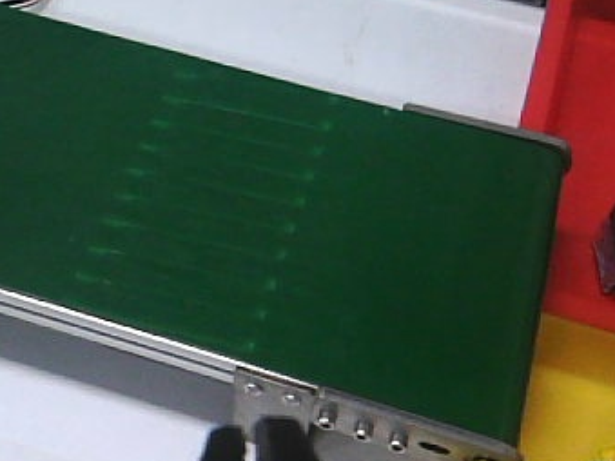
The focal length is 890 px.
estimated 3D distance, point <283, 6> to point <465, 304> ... 0.266 m.
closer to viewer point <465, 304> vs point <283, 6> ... Point <465, 304>.
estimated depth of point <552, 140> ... 0.414 m.
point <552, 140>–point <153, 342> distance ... 0.201 m.
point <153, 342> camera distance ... 0.349 m.
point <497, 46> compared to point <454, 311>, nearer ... Point <454, 311>.
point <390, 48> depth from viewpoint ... 0.540 m.
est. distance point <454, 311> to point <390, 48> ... 0.226 m.
